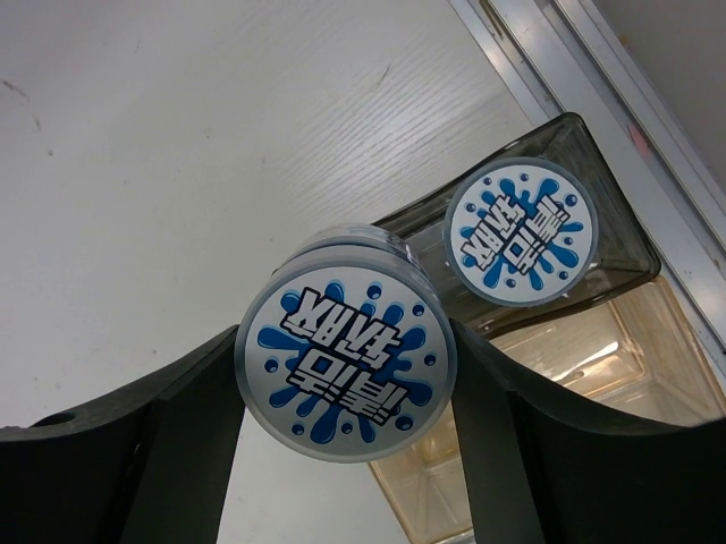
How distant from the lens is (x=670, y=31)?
0.817 ft

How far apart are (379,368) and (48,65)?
32.1cm

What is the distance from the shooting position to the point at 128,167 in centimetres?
29.5

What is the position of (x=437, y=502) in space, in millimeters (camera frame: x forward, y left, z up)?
(263, -43, -134)

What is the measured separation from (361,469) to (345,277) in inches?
8.41

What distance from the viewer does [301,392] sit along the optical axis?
0.425ft

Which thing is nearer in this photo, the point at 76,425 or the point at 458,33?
the point at 76,425

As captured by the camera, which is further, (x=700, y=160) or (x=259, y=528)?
(x=259, y=528)

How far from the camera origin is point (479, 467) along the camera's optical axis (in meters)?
0.11

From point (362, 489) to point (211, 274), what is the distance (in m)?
0.17

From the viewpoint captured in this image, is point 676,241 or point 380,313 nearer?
point 380,313

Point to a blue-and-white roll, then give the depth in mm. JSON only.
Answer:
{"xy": [344, 342], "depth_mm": 127}

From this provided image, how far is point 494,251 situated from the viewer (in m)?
0.19

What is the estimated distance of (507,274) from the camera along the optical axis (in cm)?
19.0

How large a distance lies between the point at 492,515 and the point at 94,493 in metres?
0.08

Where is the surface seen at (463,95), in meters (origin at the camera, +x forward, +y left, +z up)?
(0.260, -0.057, 0.104)

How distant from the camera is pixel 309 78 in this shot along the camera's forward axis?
27.1 cm

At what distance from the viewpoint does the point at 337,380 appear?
12.9 centimetres
